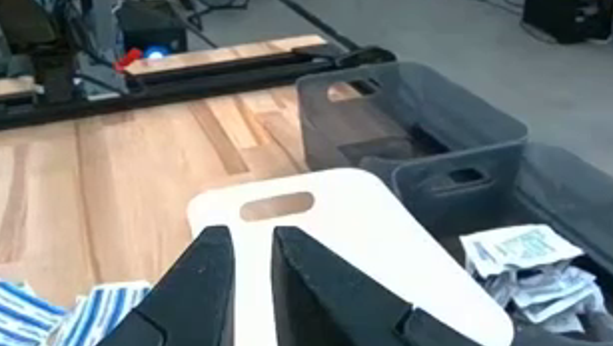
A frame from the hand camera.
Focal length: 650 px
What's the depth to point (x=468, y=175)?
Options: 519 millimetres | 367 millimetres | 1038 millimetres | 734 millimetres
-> 519 millimetres
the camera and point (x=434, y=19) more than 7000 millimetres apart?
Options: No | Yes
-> No
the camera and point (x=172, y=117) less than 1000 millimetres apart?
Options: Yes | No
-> Yes
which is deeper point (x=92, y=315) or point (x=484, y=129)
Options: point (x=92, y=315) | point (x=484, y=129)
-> point (x=484, y=129)
